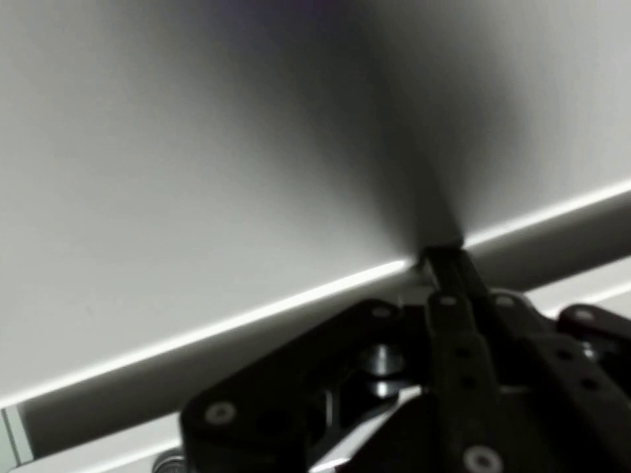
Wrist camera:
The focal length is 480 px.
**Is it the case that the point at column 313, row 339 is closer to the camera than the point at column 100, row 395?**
Yes

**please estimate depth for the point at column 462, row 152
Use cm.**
16.1 centimeters

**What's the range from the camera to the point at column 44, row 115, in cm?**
16.3 centimeters

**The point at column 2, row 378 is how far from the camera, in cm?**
17.4 centimeters

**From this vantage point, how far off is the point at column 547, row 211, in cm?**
16.3 centimeters

